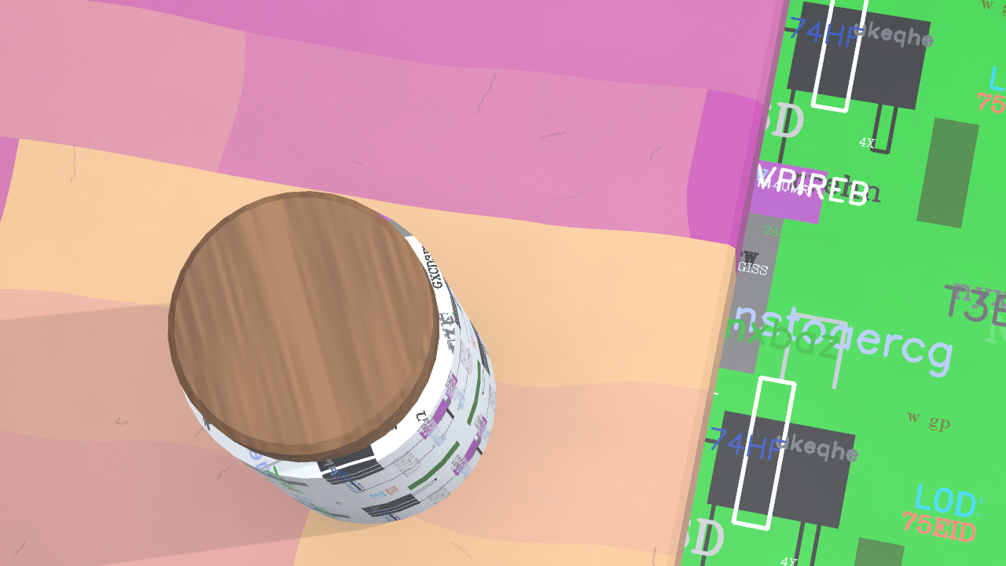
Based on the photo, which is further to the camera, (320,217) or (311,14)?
(311,14)

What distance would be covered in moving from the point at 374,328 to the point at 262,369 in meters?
0.027

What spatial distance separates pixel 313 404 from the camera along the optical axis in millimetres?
576

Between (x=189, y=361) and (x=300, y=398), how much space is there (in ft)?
0.089

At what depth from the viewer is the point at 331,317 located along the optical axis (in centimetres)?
58.0

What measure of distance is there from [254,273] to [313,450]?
0.043 meters

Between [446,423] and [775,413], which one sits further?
[775,413]

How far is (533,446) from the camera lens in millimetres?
680

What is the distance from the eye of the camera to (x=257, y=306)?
1.911 ft

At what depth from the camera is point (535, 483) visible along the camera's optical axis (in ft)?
2.225

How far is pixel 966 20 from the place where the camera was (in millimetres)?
1664

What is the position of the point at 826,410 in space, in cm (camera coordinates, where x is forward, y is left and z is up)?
(161.9, -20.2, -8.0)

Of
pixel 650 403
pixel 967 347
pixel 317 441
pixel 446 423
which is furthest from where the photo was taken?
pixel 967 347

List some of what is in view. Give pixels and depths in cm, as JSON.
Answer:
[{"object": "jar", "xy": [332, 357], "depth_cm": 57.8}]

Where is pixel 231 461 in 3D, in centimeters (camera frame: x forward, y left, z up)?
(68.8, 7.2, -4.7)

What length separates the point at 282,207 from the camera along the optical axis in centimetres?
58.7

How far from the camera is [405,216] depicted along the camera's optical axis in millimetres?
698

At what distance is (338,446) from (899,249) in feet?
3.610
